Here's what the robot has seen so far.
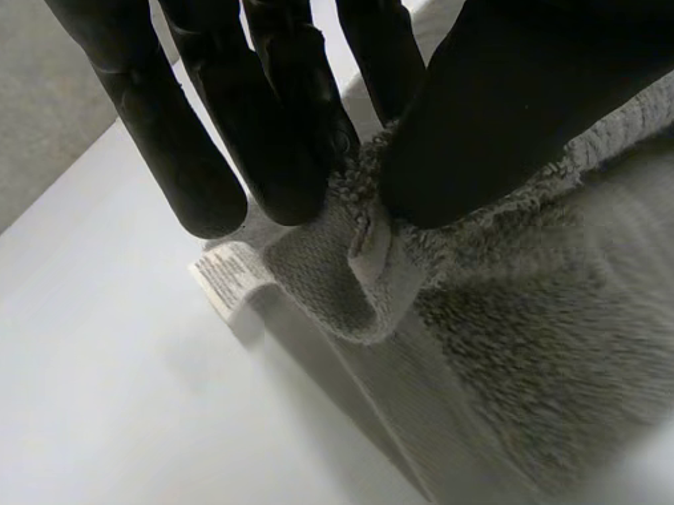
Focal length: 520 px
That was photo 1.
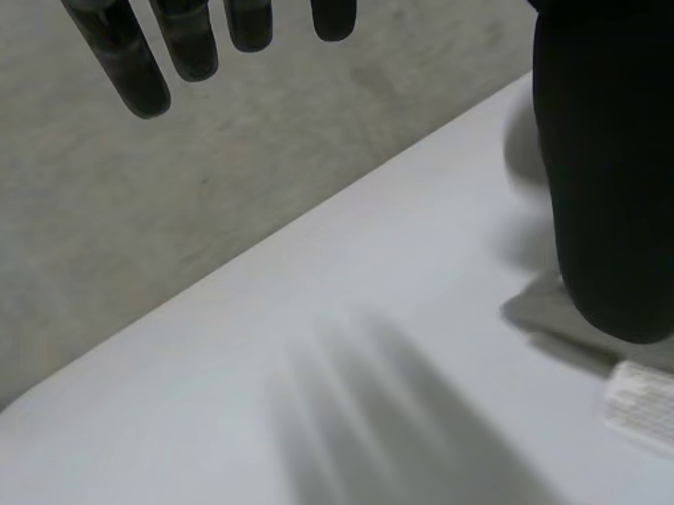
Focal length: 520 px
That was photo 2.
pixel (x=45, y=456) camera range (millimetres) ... 497
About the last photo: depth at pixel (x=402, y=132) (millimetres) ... 673
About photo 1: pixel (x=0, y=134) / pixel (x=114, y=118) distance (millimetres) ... 115
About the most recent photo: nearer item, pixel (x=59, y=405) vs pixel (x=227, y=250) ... pixel (x=59, y=405)
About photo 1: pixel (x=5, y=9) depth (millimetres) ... 509
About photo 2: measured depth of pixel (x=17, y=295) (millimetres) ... 599
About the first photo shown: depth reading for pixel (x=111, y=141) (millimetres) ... 579
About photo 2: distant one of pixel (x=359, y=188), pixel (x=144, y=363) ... pixel (x=359, y=188)
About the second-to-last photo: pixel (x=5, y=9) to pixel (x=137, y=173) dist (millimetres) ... 206
